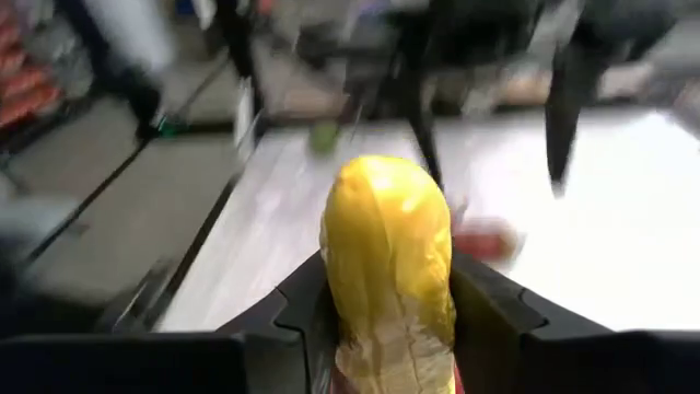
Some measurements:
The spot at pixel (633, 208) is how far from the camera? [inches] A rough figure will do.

Approximately 18 inches.

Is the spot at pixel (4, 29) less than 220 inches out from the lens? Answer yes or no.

yes

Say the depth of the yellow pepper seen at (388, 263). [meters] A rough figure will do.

Roughly 0.07 meters from the viewpoint.

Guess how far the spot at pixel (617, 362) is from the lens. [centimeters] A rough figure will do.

Around 4 centimeters.

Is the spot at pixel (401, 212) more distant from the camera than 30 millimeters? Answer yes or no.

yes

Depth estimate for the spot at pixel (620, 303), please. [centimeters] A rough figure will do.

Roughly 35 centimeters from the viewpoint.

